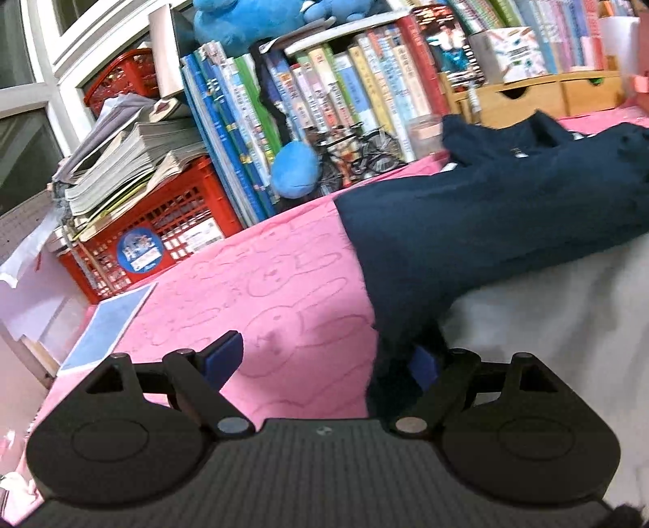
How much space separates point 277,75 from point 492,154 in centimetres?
30.6

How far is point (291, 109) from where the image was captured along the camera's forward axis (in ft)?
1.305

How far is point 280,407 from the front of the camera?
0.161 meters

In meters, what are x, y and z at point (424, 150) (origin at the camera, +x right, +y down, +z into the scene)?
(0.151, -0.168, 0.417)

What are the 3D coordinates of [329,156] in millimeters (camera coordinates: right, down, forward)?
(10, -156, 430)

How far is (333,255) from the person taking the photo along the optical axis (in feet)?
0.940

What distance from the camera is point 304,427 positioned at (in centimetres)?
6.0

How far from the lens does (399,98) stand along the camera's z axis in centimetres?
41.0

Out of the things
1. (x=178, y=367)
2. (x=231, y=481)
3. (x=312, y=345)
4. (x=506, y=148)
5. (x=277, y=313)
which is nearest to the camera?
(x=231, y=481)

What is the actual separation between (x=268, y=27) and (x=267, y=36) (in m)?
0.015

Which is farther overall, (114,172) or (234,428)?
(114,172)

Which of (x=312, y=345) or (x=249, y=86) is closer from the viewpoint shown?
(x=312, y=345)

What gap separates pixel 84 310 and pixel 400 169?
0.609 metres

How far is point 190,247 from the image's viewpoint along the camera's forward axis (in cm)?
43.4

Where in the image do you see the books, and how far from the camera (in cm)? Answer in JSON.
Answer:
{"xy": [325, 102], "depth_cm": 40.5}

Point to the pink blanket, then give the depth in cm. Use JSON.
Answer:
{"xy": [260, 284], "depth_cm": 29.4}

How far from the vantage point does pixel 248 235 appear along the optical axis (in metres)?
0.408

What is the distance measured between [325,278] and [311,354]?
0.084m

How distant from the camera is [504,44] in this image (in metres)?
0.321
